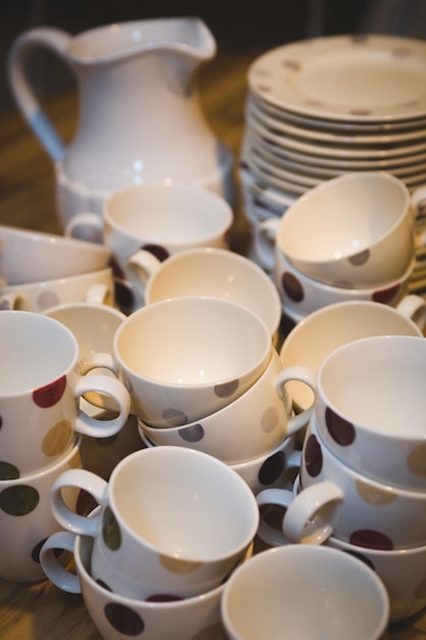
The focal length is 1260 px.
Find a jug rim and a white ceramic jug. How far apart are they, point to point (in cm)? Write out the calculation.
Jug rim: pixel (140, 41), depth: about 109.1 cm
White ceramic jug: pixel (127, 109), depth: about 103.0 cm
Gap in the image plane: about 7.0 cm
Depth gap = 109.1 - 103.0 = 6.1 cm
Straight-line distance = sqrt(gap in the image plane^2 + depth gap^2) = sqrt(7.0^2 + 6.1^2) = 9.3 cm
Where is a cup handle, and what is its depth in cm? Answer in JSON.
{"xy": [300, 377], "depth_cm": 77.2}
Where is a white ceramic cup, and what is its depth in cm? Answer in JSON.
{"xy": [163, 522], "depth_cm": 77.0}
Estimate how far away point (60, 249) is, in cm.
92.1
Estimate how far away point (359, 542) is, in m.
0.73
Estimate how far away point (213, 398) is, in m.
0.77
